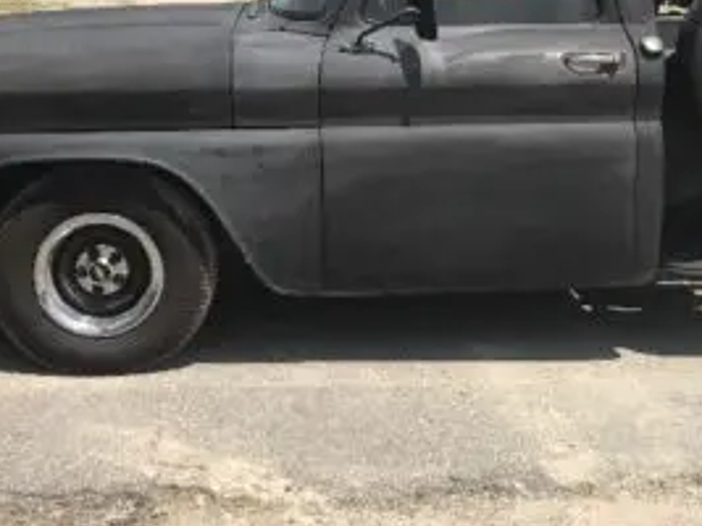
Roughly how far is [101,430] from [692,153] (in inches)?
97.9

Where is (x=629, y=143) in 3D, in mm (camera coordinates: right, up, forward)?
(1039, 445, 5464)

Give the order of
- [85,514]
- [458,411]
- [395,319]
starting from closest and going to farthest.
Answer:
1. [85,514]
2. [458,411]
3. [395,319]

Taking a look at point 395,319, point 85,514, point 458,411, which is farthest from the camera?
point 395,319

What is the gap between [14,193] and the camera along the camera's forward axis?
5695 mm

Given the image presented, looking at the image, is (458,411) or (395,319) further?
(395,319)

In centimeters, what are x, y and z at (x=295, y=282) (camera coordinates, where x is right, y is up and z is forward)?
(-20, -7, 556)

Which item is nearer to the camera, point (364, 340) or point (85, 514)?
point (85, 514)

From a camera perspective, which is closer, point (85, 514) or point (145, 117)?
point (85, 514)

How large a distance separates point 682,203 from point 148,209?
2.11 metres

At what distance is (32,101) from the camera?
5.49 metres

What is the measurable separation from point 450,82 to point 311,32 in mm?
572

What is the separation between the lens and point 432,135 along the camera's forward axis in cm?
545

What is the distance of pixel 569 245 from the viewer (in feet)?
18.1

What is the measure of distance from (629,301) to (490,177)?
4.93ft

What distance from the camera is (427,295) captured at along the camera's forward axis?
6194 millimetres

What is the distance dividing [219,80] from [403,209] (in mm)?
824

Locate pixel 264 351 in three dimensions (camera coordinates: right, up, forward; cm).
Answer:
(-34, -35, 602)

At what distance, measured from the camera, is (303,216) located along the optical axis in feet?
18.0

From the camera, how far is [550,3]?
218 inches

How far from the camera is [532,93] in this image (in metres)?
5.43

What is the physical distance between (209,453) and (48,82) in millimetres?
1528

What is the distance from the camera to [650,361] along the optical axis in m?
5.86
